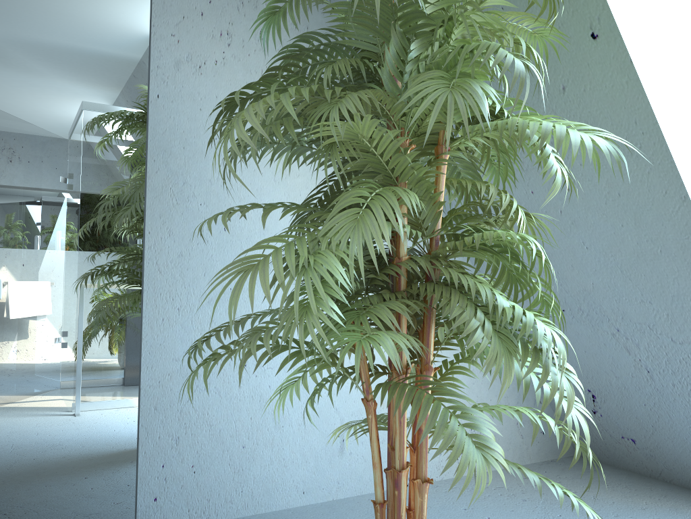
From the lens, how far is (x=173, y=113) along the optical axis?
2.17m

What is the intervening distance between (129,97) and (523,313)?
161cm

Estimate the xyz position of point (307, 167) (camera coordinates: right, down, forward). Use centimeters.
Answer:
(-15, -37, 243)

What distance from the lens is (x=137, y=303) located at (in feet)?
6.89

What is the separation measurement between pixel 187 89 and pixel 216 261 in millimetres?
640

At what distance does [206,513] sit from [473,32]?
1854mm

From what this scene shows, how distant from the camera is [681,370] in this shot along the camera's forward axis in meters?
2.26

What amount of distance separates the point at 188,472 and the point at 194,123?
127 centimetres

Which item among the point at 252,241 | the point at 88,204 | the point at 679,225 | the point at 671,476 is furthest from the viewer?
the point at 671,476

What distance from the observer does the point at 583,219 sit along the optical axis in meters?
2.18

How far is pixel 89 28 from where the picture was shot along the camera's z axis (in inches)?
80.8

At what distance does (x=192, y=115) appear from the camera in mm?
2204

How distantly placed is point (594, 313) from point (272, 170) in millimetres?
1415

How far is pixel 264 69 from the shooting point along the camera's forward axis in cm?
235

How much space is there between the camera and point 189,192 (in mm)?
2189

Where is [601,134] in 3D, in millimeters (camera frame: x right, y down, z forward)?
(430, -209, 1004)

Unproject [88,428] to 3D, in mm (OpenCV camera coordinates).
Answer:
(-865, 566, 2012)

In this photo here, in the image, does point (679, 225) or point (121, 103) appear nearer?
point (679, 225)

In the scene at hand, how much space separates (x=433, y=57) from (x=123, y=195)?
1.35 metres

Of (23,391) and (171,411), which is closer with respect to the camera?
(23,391)

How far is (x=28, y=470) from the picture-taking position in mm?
1919

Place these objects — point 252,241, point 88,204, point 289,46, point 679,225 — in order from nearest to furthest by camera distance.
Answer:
point 289,46, point 679,225, point 88,204, point 252,241

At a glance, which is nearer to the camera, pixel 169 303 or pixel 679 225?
pixel 679 225
